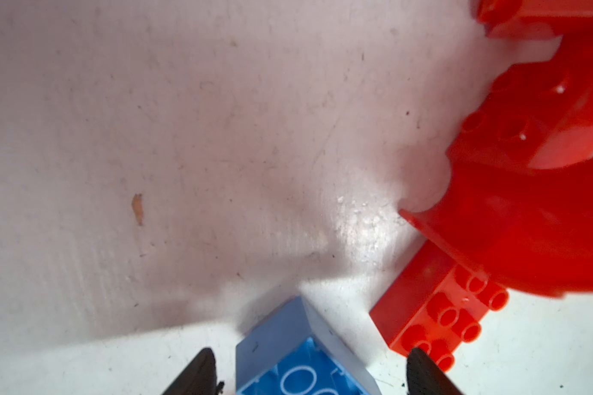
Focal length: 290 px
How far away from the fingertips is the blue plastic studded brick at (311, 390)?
Roughly 0.4 inches.
